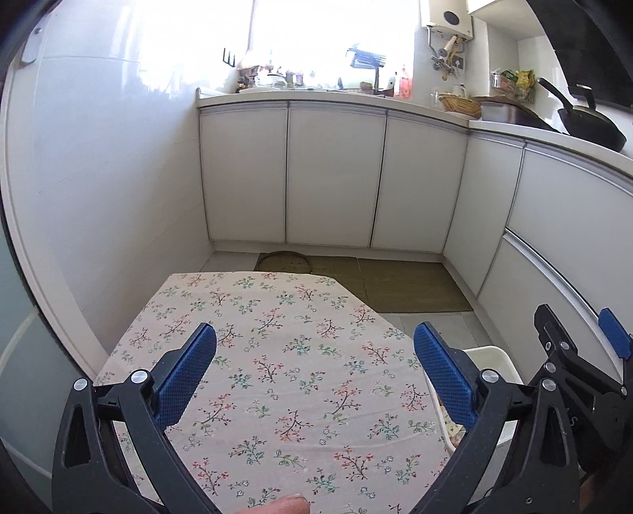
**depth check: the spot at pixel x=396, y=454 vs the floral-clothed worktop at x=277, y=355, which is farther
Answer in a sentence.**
The more distant is the floral-clothed worktop at x=277, y=355.

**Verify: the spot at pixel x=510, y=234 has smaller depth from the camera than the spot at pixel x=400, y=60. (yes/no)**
yes

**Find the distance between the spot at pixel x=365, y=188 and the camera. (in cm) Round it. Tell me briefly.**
Around 101 centimeters.

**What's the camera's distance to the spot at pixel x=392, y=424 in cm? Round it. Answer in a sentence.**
I'd say 29 centimeters.

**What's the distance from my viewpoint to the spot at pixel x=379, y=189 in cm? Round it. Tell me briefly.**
Estimated at 101 centimeters.

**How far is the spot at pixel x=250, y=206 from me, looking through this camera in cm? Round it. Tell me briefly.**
106 centimeters from the camera.

